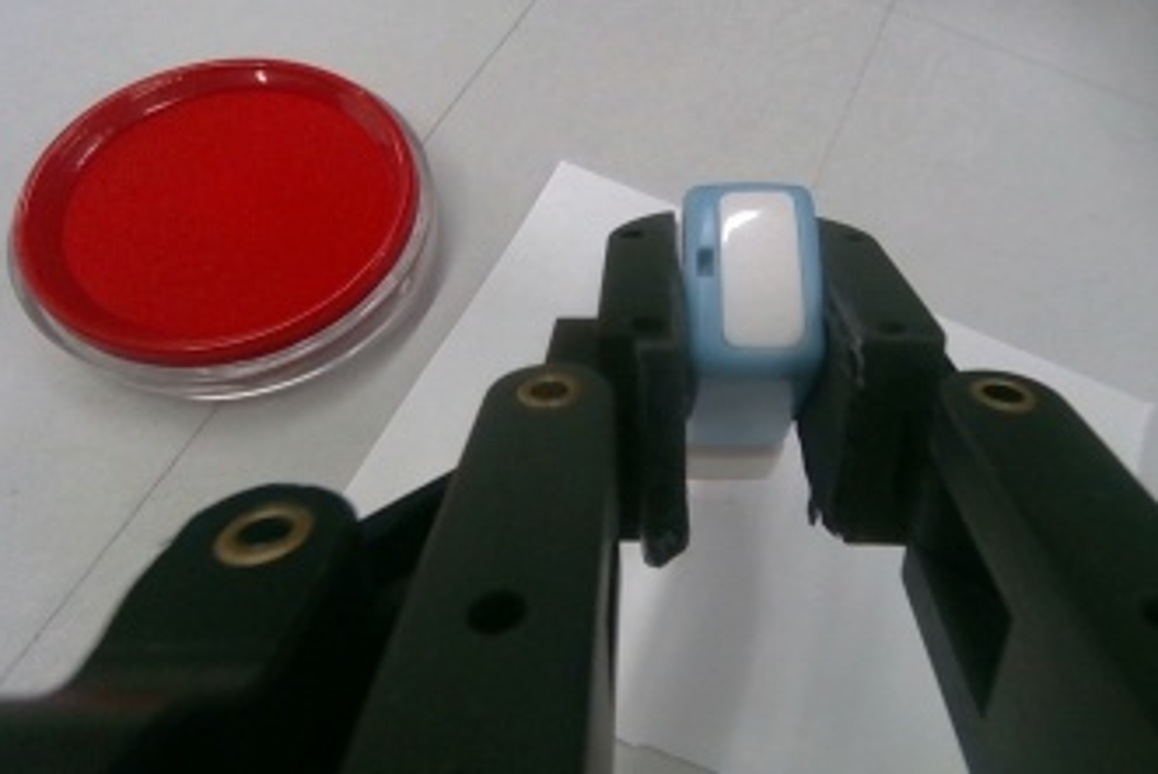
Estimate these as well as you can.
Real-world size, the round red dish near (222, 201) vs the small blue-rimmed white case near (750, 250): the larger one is the round red dish.
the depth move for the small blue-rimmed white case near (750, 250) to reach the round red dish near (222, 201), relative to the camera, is farther
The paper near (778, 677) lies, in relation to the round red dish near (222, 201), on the right side of it in the image.
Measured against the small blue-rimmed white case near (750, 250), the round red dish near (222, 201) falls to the left in the image.
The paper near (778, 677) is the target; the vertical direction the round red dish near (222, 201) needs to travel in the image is down.
